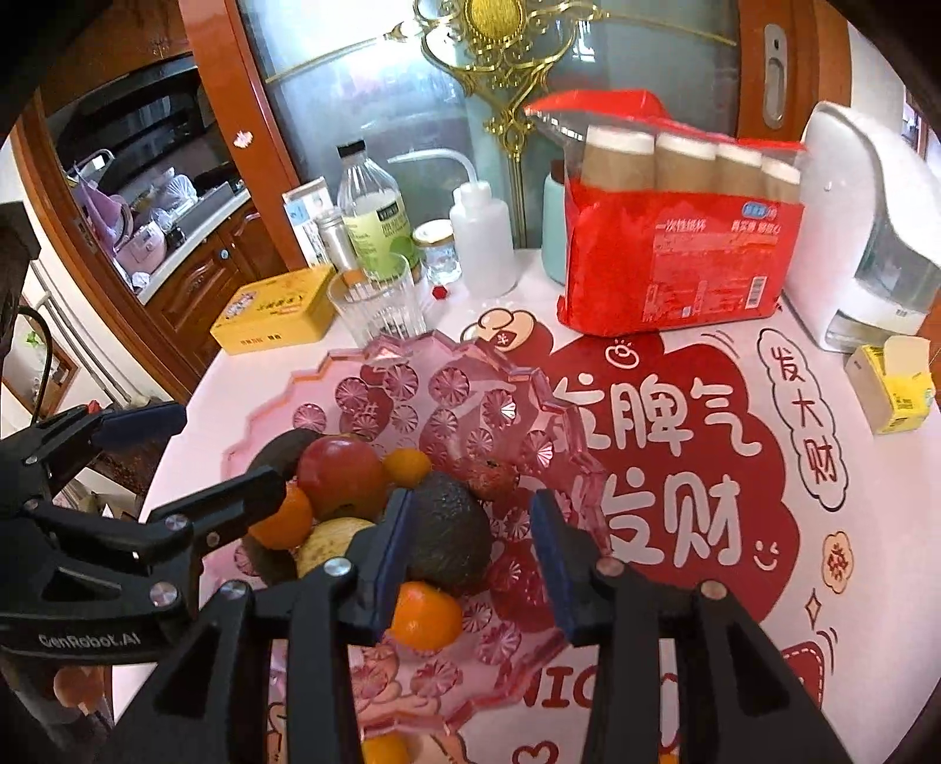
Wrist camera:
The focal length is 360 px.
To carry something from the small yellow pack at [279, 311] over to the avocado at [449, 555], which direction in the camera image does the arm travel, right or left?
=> right
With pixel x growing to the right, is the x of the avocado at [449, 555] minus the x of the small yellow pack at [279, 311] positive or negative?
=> positive
